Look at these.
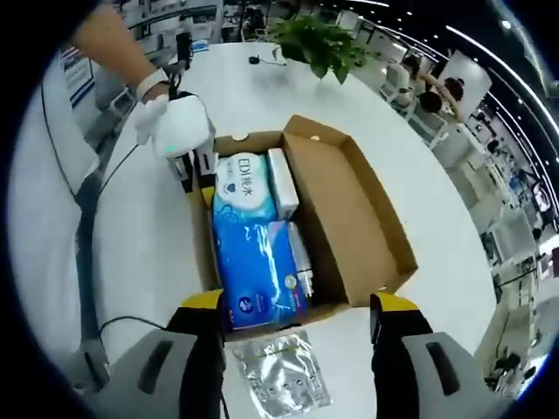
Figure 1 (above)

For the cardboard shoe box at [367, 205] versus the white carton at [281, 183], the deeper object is the cardboard shoe box.
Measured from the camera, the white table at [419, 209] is 16.5 in away.
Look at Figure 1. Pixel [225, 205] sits 10.0 in from the camera.
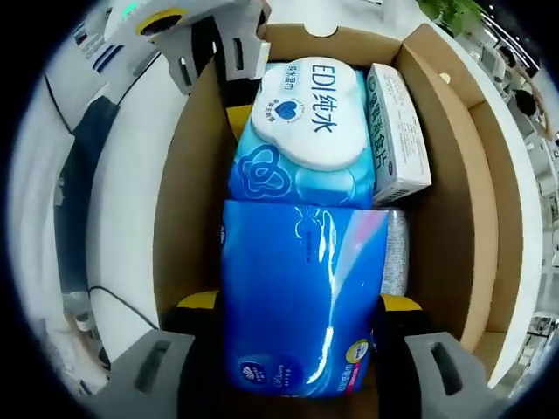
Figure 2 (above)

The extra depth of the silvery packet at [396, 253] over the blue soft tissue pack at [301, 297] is 1.0 in.
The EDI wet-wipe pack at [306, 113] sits 4.0 in from the camera.
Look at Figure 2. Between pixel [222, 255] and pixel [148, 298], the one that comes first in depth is pixel [222, 255].
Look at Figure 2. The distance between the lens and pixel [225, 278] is 3.7 in.
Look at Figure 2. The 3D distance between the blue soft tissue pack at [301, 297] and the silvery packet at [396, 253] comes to 3.0 in.
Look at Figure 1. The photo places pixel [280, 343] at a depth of 8.7 in.
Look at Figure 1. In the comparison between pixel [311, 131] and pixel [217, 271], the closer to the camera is pixel [217, 271].
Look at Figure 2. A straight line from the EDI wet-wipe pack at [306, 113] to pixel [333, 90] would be 1.2 in long.
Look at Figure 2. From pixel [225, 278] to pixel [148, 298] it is 5.8 in.
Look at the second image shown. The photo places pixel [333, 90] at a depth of 4.1 in.
